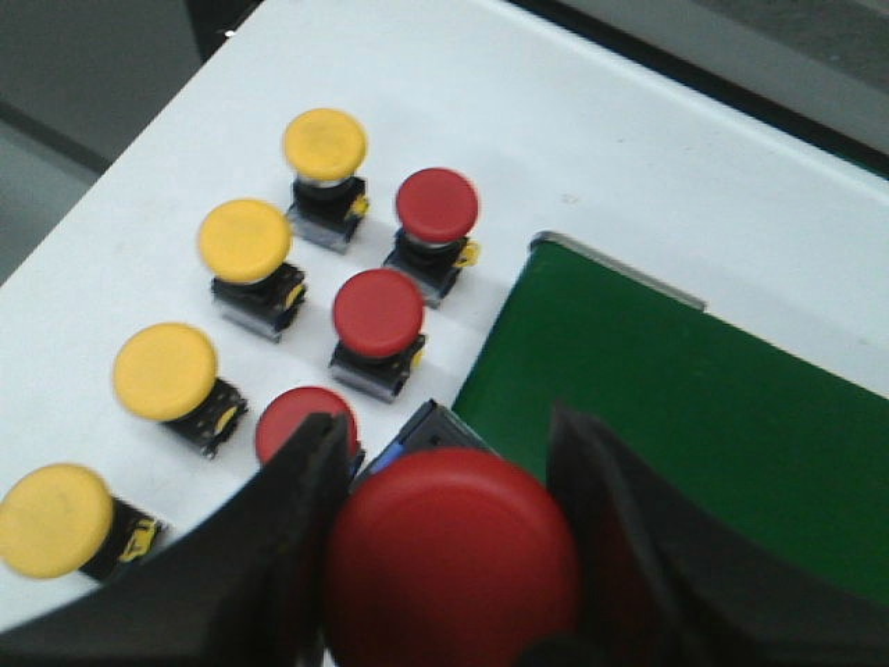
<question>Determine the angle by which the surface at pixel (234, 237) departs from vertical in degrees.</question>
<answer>87</answer>
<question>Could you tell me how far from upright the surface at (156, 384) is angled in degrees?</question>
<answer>88</answer>
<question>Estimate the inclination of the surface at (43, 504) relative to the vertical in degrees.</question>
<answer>88</answer>
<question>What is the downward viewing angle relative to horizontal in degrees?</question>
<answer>68</answer>
